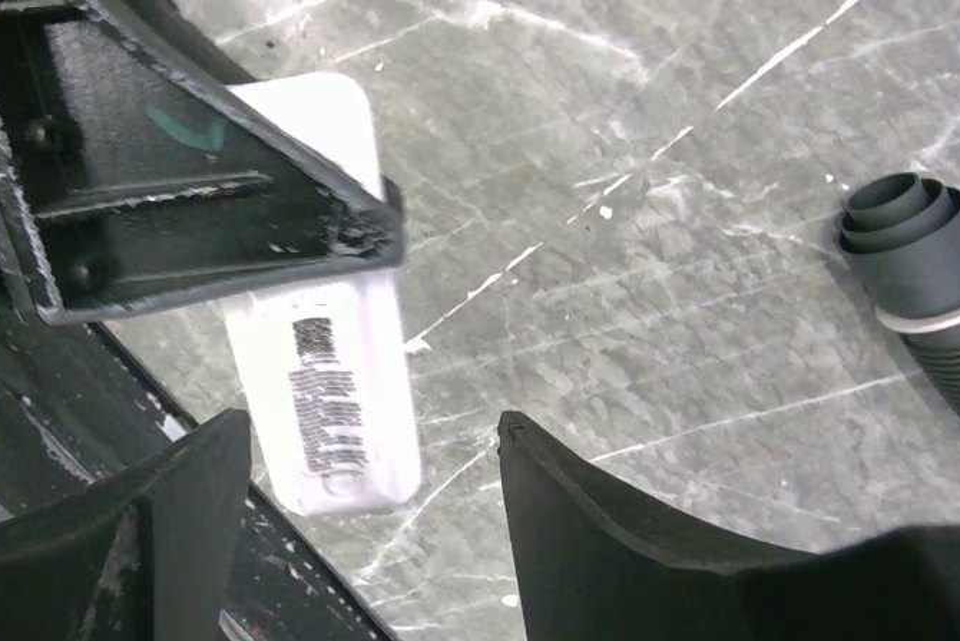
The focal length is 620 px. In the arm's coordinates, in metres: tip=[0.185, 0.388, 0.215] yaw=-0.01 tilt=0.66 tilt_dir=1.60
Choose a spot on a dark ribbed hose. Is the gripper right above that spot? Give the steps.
Dark ribbed hose: pixel (913, 250)
Going straight down, the gripper lands at: (379, 384)
Gap right in the image ≈ 0.247 m
Gap up in the image ≈ 0.029 m
Image right, in the arm's axes = (cos(yaw), sin(yaw)) = (cos(-0.01), sin(-0.01)) = (1.000, -0.010)
Image up, in the arm's axes = (-sin(yaw), cos(yaw)) = (0.010, 1.000)
Move = gap right × image right + gap up × image up = 0.247 × (1.000, -0.010) + 0.029 × (0.010, 1.000) = (0.247, 0.027) m
Goal = tip + move = (0.185, 0.388) + (0.247, 0.027) = (0.432, 0.415) m
Distance to move = √(0.247² + 0.027²) = 0.248 m
Lined up (within 0.02 m)? 0.248 ≥ 0.02, so no
